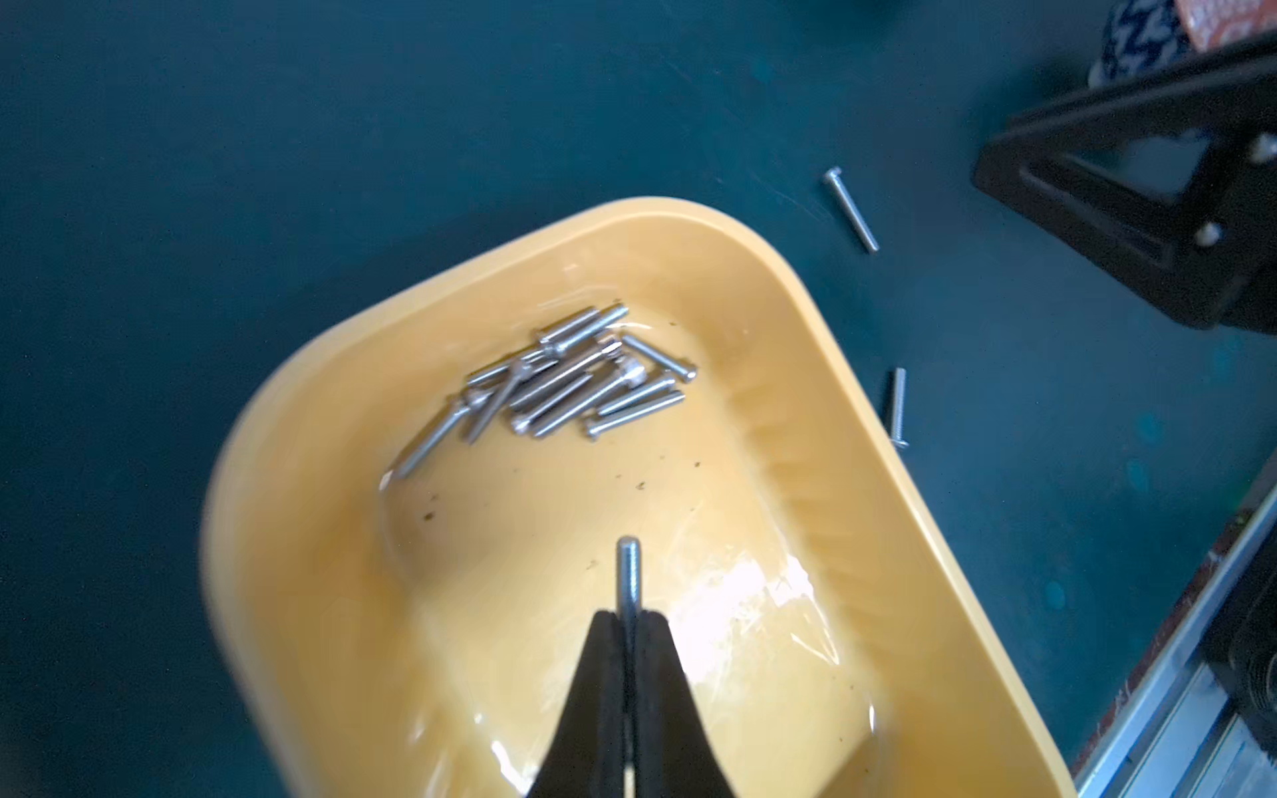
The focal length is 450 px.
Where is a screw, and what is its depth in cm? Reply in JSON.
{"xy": [685, 370], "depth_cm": 18.3}
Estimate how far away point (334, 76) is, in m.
0.174
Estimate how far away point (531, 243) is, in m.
0.120
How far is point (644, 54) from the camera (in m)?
0.204
